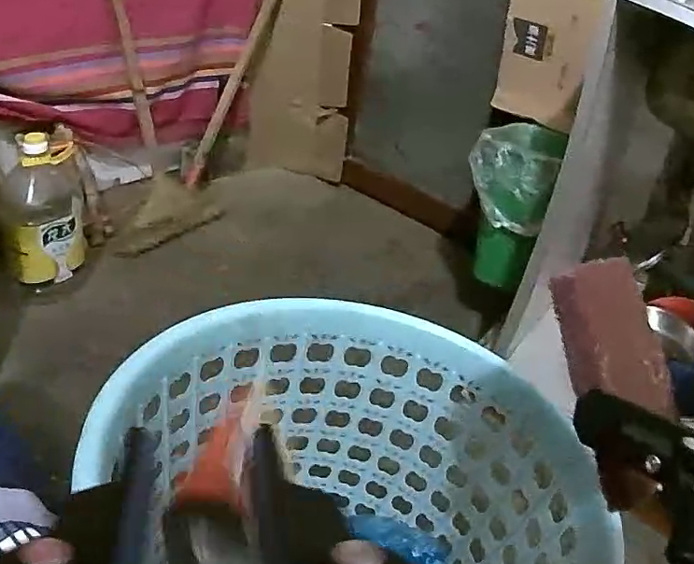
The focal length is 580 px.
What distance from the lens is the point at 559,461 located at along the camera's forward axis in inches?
11.50

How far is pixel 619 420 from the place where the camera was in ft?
0.529

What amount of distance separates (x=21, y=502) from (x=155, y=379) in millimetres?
89

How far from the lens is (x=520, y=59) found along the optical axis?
1283mm

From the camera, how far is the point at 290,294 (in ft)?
4.157

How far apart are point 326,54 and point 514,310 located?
105.2cm

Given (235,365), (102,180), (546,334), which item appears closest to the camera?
(235,365)

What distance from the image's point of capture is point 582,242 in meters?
1.160

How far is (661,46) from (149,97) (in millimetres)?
1156

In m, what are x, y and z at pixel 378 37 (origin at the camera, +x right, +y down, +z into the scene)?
(0.118, -0.682, 1.538)

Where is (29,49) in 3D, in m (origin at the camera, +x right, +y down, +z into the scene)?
(-0.656, -0.522, 1.043)

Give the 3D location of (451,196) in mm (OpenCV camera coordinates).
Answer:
(302, -238, 1614)

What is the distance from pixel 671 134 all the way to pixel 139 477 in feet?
4.503

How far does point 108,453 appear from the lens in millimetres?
208

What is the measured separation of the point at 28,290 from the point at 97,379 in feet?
0.964

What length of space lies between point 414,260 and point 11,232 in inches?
38.26

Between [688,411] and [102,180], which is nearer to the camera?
[688,411]

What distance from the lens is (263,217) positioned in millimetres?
1531

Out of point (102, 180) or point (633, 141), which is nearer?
point (633, 141)

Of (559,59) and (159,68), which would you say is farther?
(159,68)

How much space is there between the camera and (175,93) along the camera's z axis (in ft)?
4.615

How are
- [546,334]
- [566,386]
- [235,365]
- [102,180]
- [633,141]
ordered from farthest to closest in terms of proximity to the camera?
[102,180], [633,141], [546,334], [566,386], [235,365]

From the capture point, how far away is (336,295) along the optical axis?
130.4cm
